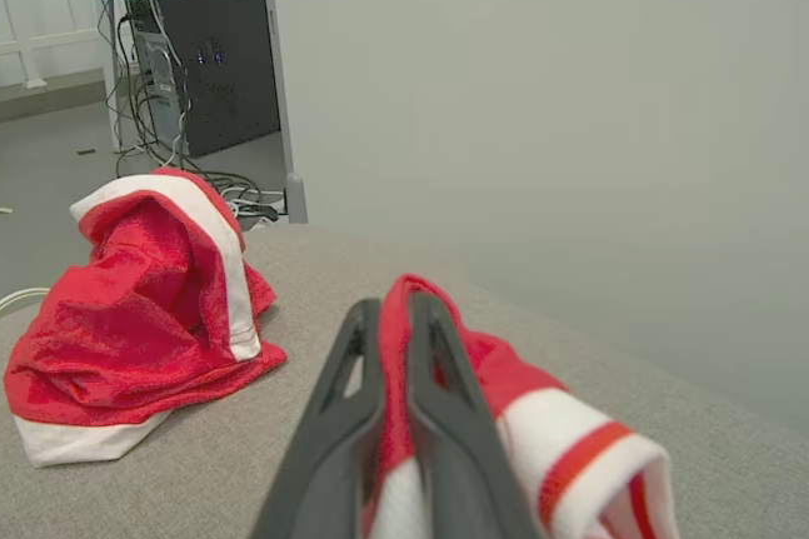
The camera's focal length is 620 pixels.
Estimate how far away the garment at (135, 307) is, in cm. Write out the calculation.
Real span ~ 14.7 cm
Endpoints: (4, 381), (243, 247)
Span in the image = sqrt((243 - 4)**2 + (381 - 247)**2) = 274 px
Distance = focal length * real span / span in the image = 620 * 14.7 / 274 = 33.3 cm
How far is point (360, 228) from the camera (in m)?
1.001
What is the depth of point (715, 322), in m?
0.621
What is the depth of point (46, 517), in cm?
30.2
